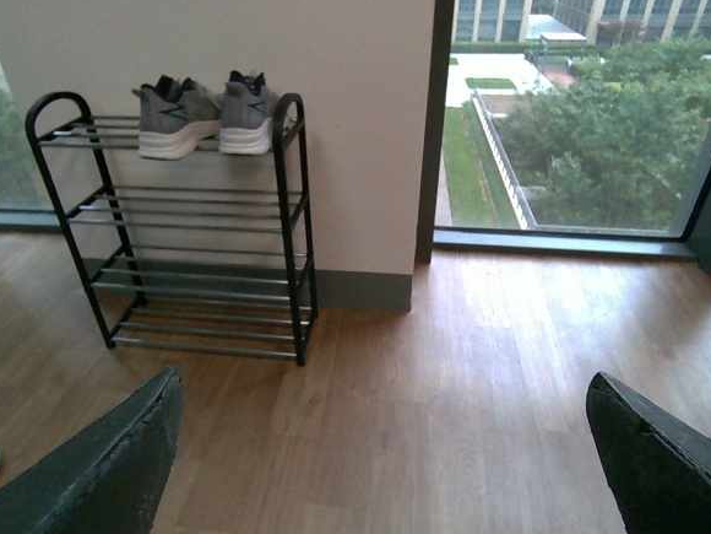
<question>From the point at x=614, y=219, how far is the point at x=381, y=472? Report lengths in m. Answer in JSON.</question>
<answer>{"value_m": 1.04}</answer>
<question>At what distance from the camera does the point at x=381, y=472 appear? Report lengths in m. Answer in JSON.</question>
<answer>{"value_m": 0.87}</answer>
<question>What depth would a depth sensor at the camera report for the point at x=614, y=219? Report lengths in m. Answer in JSON.</question>
<answer>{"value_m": 1.43}</answer>
<question>Please report the distance between the lens and the point at x=591, y=355. Report lengths in m. Answer in JSON.</question>
<answer>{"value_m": 1.13}</answer>
<question>Does the point at x=177, y=399 appear closer to the camera than the point at x=517, y=149 in this picture? Answer in JSON.</question>
<answer>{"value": true}</answer>
